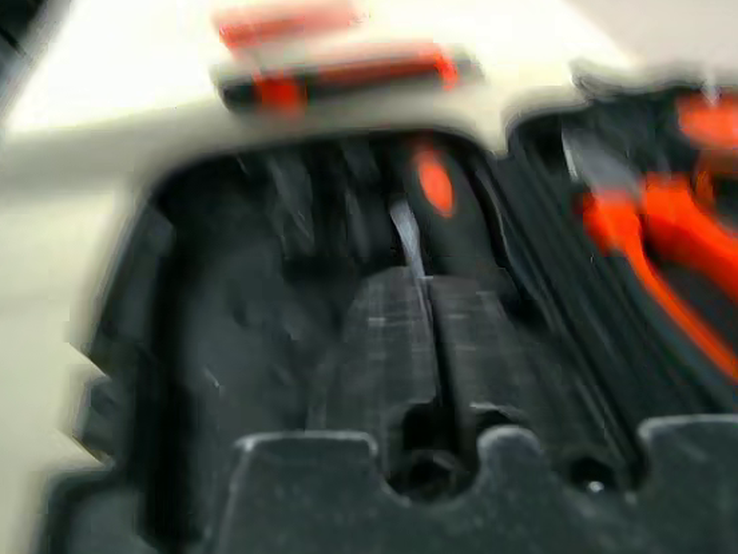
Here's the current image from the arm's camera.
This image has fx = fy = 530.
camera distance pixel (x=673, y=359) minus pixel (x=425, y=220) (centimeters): -4.3
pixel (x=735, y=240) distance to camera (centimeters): 16.0
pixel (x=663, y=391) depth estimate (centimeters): 13.2
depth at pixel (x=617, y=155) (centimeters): 21.1
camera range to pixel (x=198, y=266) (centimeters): 19.5
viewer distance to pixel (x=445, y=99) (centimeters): 31.3
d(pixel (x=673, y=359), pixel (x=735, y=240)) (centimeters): 5.2
